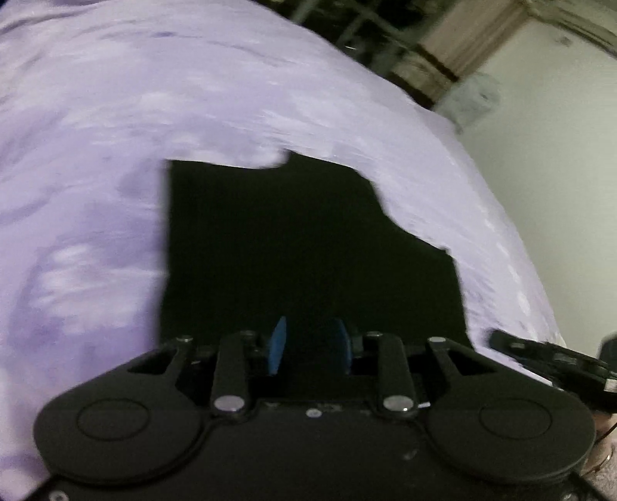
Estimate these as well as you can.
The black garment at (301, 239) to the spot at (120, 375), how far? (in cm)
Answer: 28.0
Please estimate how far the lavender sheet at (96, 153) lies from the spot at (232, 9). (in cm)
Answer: 100.7
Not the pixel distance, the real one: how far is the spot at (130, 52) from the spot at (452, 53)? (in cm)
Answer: 224.6
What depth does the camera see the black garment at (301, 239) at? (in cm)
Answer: 33.4
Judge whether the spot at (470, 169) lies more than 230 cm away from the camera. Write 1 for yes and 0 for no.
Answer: 0
